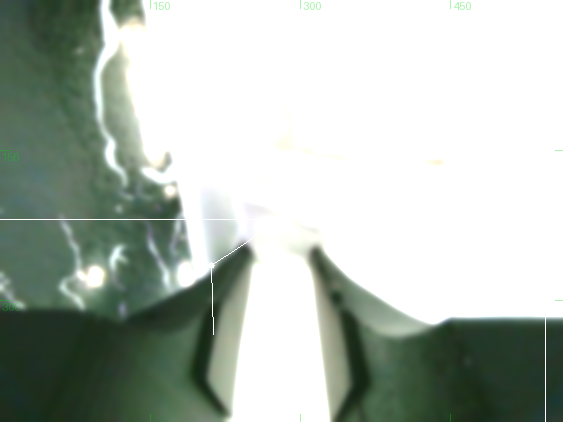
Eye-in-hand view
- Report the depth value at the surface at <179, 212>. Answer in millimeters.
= 138
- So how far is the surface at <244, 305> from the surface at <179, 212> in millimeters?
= 47
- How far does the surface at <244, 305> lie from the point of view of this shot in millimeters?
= 144
